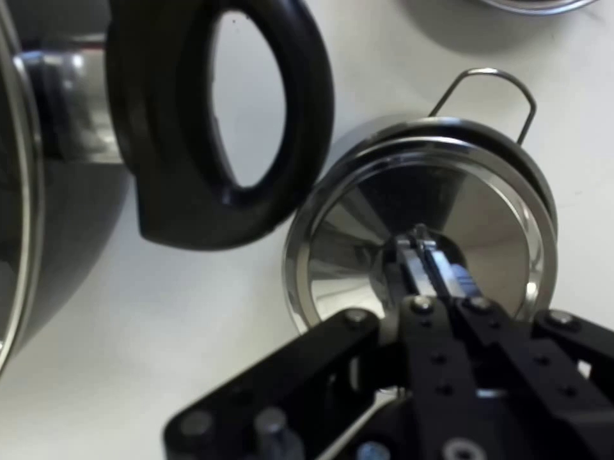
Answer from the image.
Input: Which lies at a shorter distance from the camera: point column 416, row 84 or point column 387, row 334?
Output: point column 387, row 334
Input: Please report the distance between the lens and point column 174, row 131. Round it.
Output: ~12 cm
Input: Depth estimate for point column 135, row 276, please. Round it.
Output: ~26 cm
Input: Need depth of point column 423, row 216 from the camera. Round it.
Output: ~18 cm
